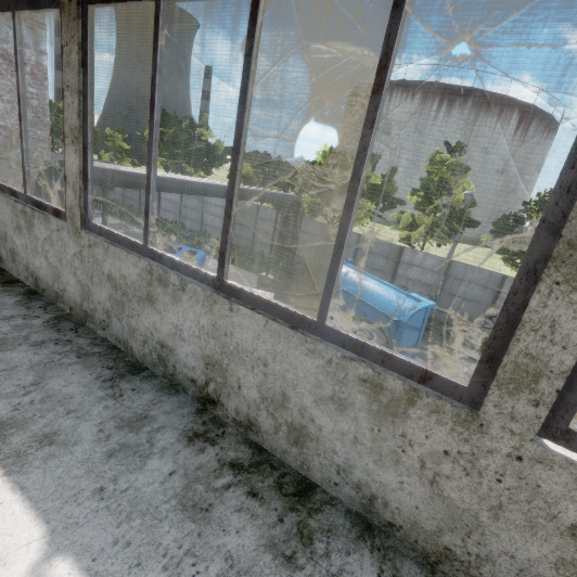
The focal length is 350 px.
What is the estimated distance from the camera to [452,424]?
1395mm

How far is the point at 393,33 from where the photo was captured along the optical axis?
1.37 m

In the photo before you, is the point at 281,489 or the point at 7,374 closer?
the point at 281,489

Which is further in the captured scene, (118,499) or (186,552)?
(118,499)

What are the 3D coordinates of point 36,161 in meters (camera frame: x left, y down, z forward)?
(7.44, -3.73, 10.95)

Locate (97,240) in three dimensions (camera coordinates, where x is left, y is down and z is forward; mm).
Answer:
(1444, -355, 2743)

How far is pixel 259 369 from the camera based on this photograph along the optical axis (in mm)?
1978

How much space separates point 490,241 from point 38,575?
93.6ft

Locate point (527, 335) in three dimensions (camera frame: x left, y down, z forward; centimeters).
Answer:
(-87, 17, 120)

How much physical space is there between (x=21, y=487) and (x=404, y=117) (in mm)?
90595

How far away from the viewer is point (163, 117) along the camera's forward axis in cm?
3179

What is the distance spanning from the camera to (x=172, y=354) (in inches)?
95.4

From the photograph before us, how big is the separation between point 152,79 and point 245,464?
2.30 m

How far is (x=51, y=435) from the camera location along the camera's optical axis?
6.17ft

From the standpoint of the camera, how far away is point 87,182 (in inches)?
108

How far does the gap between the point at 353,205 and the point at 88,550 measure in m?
1.79

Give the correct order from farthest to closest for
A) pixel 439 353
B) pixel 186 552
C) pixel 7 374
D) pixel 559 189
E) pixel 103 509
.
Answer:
1. pixel 439 353
2. pixel 7 374
3. pixel 103 509
4. pixel 186 552
5. pixel 559 189

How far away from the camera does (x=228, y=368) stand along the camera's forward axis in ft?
6.97

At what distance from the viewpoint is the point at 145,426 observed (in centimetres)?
205

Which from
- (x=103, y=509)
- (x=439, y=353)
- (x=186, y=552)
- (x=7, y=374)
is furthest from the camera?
(x=439, y=353)

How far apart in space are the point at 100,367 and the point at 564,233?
2763 mm

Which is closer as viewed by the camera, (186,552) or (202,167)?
(186,552)

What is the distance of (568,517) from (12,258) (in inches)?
186
